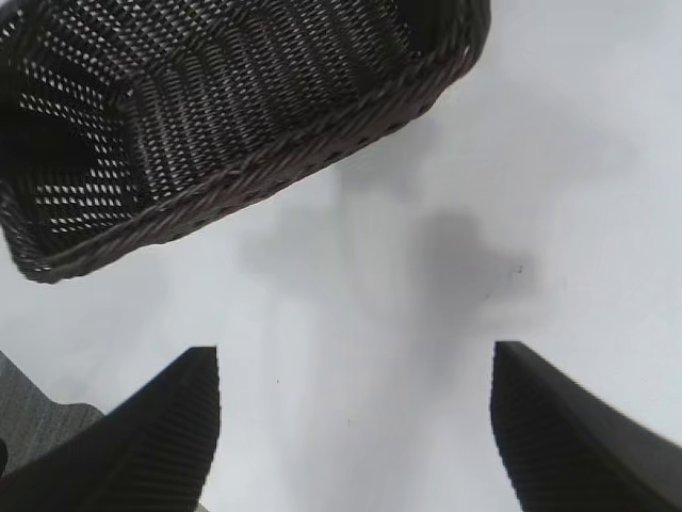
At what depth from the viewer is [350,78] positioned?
1.161ft

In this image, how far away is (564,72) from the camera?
1.083ft

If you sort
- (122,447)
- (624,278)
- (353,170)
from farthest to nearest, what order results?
(353,170) > (624,278) > (122,447)

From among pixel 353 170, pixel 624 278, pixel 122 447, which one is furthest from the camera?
pixel 353 170

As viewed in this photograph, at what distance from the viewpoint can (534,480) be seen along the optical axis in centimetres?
10.0

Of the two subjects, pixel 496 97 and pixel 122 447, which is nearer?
pixel 122 447

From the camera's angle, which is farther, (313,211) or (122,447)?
(313,211)

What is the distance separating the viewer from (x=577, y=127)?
1.048 feet

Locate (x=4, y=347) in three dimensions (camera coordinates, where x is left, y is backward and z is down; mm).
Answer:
(296, -481, 90)

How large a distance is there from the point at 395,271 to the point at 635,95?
0.17 metres

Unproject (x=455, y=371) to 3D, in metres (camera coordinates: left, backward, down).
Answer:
(-0.064, -0.315, 0.073)

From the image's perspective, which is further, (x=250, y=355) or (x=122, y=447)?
(x=250, y=355)

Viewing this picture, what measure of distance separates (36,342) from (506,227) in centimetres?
39.7

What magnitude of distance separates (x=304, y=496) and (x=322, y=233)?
166 mm

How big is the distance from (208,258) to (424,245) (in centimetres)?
16.5

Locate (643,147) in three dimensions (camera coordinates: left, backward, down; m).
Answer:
(-0.164, -0.303, -0.053)

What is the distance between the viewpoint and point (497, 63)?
348mm

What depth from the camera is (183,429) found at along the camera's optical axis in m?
0.10

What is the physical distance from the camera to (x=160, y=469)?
88 mm

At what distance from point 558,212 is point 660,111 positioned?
76 mm

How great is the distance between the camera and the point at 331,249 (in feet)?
1.20

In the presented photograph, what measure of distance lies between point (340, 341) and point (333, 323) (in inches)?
0.51

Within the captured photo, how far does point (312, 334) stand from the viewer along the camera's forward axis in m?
0.36
